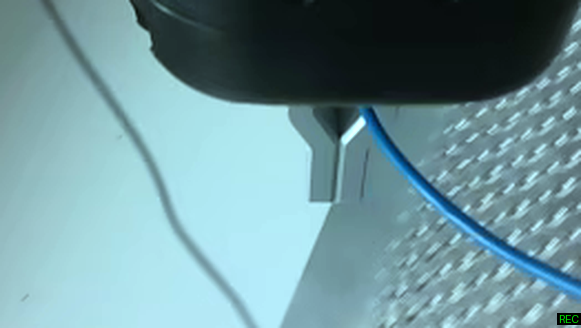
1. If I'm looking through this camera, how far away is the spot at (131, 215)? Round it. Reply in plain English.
Estimated at 1.4m.
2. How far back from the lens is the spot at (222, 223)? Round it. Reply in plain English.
Looks like 1.3m.
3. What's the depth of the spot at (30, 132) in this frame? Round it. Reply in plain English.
That's 1.6m.
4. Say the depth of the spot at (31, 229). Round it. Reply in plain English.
1.5m or so.
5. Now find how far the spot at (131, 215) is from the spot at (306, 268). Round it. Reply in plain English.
Best guess: 1.0m.
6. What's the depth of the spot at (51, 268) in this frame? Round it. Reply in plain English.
About 1.4m.
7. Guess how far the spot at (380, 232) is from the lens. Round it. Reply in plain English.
Depth: 0.4m.
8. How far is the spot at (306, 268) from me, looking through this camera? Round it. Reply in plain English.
Its depth is about 0.4m.
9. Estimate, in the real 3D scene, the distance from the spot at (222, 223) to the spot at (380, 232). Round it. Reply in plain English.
About 0.9m apart.
